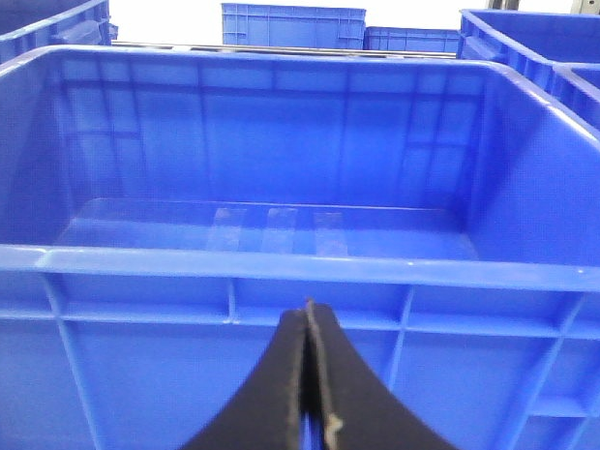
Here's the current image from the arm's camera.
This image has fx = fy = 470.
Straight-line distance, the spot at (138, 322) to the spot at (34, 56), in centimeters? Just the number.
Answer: 31.1
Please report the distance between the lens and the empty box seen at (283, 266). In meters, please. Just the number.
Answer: 0.167
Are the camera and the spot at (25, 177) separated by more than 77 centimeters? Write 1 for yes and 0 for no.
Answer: 0
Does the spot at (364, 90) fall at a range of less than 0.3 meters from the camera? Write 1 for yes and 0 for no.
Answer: 0
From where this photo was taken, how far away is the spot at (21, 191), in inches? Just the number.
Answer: 14.9
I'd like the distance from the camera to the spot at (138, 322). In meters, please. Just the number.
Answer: 0.188
